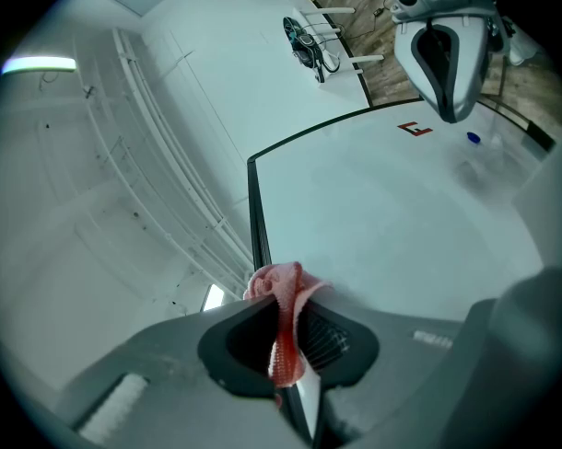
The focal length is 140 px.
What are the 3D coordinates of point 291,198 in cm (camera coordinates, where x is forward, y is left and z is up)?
(17.1, -1.3, 3.3)

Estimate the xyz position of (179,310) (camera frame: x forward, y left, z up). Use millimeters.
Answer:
(1476, 1395, -1189)

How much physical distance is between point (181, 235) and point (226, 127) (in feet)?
5.503

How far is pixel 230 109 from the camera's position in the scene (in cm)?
143.6

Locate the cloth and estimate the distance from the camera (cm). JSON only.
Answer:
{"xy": [282, 302], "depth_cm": 9.1}

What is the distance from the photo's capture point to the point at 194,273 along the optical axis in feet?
6.621

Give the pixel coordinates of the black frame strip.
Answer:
[254,215]

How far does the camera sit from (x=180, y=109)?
137.0cm

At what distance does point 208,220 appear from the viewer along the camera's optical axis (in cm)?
167.2

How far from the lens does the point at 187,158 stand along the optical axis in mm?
1479

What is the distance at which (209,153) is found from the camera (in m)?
1.751

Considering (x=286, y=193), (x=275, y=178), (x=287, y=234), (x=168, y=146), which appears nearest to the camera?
(x=287, y=234)

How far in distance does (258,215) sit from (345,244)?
4.48 inches

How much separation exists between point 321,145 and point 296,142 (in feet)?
0.206

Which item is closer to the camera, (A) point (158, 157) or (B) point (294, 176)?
(B) point (294, 176)

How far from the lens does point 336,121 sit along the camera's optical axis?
242mm

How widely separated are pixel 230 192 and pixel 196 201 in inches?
25.93

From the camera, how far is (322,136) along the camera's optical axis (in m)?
0.226

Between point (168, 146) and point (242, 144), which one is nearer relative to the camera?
point (168, 146)
